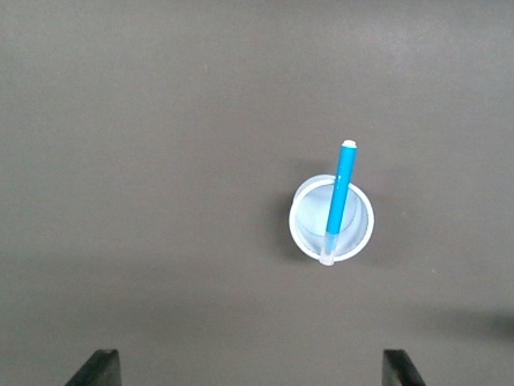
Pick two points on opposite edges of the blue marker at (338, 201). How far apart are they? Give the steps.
Real size ≈ 13.4 cm
Edges: (326, 265), (350, 140)
Apparent size = √((350 − 326)² + (265 − 140)²) = 127 px
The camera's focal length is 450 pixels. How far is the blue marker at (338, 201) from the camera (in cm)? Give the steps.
Distance = focal length × real size / apparent size = 450 × 13.4 / 127 = 47.5 cm
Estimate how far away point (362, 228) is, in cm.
50.4
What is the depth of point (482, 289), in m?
0.588
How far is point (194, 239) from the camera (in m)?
0.595
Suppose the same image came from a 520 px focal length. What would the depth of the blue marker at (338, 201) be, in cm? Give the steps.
Distance = focal length × real size / apparent size = 520 × 13.4 / 127 = 54.9 cm
